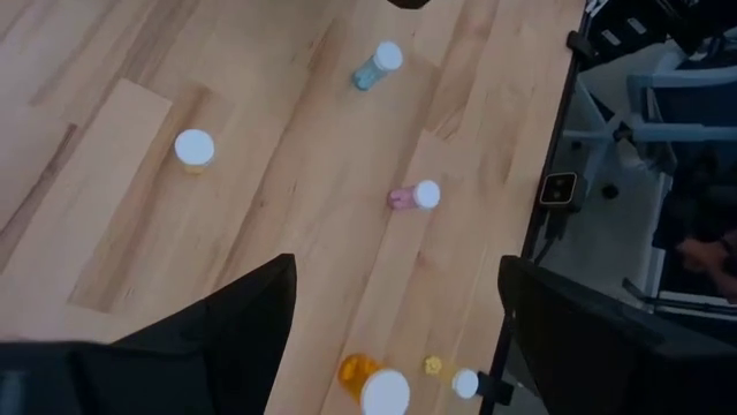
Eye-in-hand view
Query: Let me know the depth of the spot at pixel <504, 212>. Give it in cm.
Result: 47.6cm
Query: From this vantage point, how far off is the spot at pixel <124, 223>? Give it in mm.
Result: 295mm
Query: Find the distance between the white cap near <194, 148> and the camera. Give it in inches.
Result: 10.4in
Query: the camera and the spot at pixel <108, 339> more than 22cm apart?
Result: yes
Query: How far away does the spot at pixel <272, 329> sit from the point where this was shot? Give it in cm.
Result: 8.7cm
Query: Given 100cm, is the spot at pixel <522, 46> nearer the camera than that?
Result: yes
